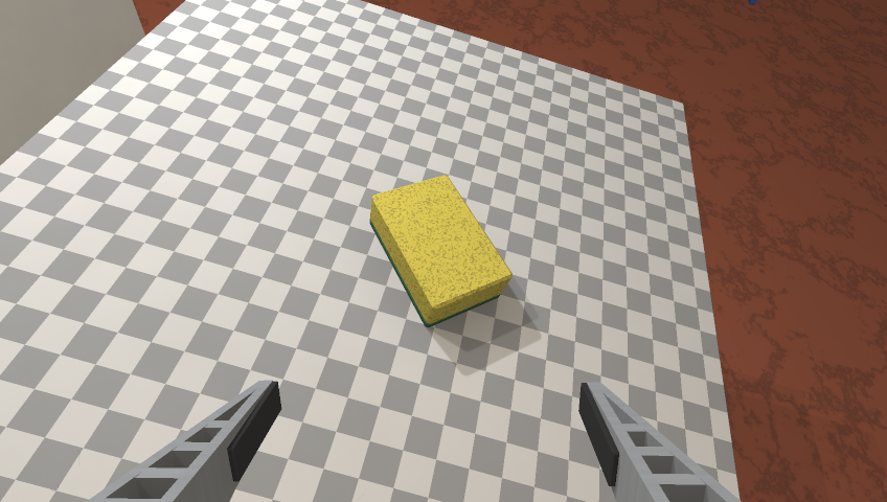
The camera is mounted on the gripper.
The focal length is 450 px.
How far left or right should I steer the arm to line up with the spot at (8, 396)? 25.4 cm left
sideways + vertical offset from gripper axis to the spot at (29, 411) 24.0 cm left, 7.9 cm down
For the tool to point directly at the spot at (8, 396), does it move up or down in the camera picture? down
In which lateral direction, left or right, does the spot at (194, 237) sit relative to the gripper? left
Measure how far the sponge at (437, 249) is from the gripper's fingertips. 19.6 cm
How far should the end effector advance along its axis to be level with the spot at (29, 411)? 9.0 cm
